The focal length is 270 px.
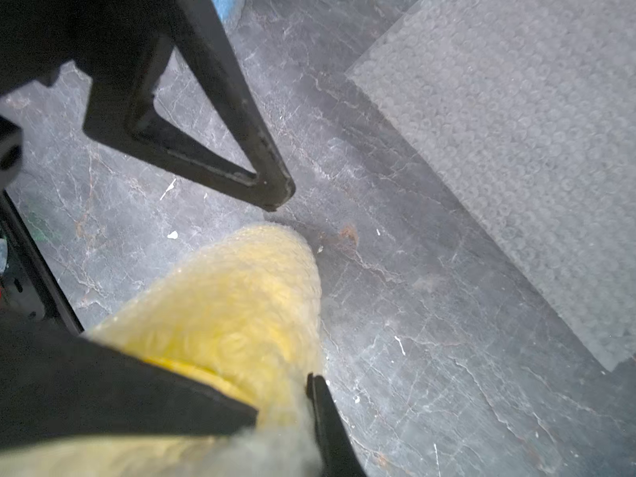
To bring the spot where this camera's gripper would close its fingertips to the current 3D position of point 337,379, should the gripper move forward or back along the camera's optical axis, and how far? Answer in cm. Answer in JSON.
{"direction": "forward", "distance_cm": 14.3}

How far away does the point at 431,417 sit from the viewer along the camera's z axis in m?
0.231

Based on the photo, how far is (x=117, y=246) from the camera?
0.261 m

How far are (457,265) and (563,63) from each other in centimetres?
17.5

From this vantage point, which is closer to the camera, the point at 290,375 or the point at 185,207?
the point at 290,375

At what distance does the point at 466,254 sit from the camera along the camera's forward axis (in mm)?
234

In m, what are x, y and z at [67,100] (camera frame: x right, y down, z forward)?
(-0.280, -0.144, 0.273)

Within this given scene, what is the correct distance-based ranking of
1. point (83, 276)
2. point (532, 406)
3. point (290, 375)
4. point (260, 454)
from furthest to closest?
point (83, 276), point (532, 406), point (290, 375), point (260, 454)

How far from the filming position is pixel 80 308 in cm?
26.1

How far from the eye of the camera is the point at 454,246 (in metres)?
0.235

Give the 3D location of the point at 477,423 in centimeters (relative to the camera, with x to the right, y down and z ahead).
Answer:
(12.8, 13.9, 22.8)

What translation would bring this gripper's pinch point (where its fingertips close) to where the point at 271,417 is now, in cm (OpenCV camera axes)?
(-0.4, -0.8, -2.9)

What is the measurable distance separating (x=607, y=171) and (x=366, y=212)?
0.185 m

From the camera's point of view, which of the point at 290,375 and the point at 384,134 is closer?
the point at 290,375

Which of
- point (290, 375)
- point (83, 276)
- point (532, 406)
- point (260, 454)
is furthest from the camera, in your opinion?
point (83, 276)

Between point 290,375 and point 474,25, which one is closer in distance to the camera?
point 290,375

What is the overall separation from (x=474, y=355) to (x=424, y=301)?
2.17 inches

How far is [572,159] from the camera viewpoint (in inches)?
9.07

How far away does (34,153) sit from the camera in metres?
0.275

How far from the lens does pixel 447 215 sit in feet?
0.775

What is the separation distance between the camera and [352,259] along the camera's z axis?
9.49 inches

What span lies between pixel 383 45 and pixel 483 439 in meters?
0.323

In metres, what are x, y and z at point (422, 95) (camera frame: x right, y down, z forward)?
(0.090, -0.116, 0.242)

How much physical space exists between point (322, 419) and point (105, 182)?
315mm

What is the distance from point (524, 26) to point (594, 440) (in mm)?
310

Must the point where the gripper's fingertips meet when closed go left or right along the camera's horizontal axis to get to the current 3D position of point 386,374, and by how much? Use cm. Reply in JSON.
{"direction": "right", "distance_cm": 6.5}

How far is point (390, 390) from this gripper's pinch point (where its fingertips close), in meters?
0.170
